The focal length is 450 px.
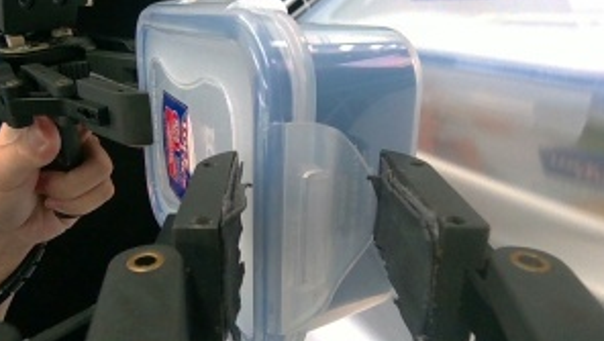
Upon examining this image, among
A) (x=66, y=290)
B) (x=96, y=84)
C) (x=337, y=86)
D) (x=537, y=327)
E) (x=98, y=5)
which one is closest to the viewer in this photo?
(x=537, y=327)

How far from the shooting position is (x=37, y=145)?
225 mm

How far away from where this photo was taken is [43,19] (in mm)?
227

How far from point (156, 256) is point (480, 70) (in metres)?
0.119

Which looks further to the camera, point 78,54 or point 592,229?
point 78,54

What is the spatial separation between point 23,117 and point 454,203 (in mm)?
197

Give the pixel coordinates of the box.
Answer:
(247, 164)

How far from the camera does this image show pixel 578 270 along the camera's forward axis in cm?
15.3

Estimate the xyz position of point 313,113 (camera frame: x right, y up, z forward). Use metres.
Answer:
(0.002, 0.012, 0.093)

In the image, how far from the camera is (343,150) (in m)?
0.099

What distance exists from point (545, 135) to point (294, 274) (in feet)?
0.303

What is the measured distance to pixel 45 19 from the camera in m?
0.228

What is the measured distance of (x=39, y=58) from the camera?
0.226 meters

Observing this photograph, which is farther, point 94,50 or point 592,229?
point 94,50

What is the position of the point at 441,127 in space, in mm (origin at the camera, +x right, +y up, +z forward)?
(56, 18, 185)

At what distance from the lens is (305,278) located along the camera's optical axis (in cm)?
10.3

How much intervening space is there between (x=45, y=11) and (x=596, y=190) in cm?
26.0

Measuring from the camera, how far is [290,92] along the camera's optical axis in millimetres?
89
